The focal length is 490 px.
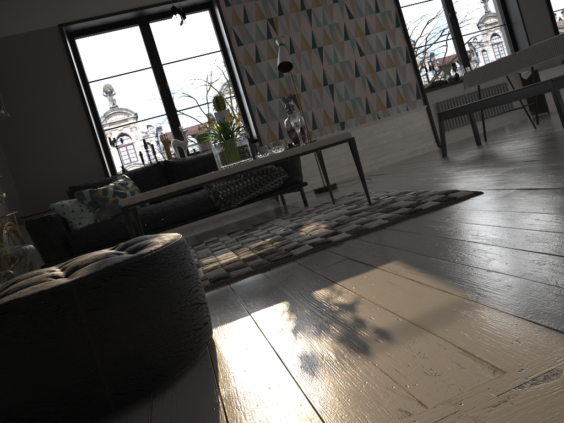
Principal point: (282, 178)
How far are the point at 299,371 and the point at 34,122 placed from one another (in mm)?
5197

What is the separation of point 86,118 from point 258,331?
4723 millimetres

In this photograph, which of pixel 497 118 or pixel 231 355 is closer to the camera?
pixel 231 355

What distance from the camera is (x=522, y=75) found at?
555 centimetres

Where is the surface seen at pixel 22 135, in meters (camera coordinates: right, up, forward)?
(-2.84, 0.46, 5.33)

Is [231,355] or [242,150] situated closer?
[231,355]

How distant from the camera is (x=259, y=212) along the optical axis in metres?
5.10

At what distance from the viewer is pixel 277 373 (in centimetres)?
110

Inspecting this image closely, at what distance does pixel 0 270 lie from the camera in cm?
292

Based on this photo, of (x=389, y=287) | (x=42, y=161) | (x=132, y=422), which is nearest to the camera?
(x=132, y=422)

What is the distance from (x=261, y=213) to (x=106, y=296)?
3.79m

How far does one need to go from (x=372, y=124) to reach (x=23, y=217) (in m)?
4.17

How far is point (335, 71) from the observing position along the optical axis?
6183 mm

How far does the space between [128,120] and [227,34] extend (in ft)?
103

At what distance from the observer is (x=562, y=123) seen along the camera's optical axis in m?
3.49

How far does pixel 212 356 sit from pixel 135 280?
33cm

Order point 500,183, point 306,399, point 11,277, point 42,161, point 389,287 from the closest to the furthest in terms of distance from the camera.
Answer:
point 306,399 → point 389,287 → point 500,183 → point 11,277 → point 42,161

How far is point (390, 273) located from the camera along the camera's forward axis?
1.60 meters

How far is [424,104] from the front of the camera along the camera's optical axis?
21.2ft

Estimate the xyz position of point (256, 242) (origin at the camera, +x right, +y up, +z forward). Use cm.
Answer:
(-16, -40, 302)

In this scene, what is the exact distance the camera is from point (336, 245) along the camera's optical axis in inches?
90.2

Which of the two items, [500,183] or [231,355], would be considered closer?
[231,355]

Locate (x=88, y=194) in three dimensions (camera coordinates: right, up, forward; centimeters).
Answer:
(-162, -13, 409)
